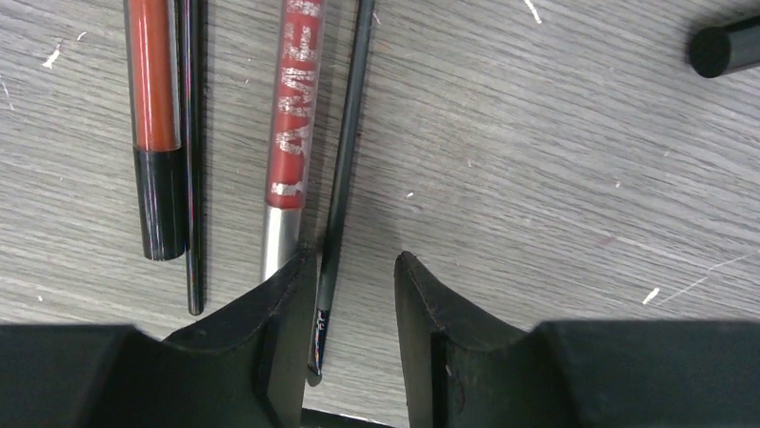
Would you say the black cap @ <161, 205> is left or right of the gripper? The answer is left.
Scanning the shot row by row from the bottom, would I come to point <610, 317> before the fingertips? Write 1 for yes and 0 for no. 1.
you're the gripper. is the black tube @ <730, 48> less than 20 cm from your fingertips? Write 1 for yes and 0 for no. 1
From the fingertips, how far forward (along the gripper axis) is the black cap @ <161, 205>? That'd be 0.005 m.
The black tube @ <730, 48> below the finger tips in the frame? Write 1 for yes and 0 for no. 0.
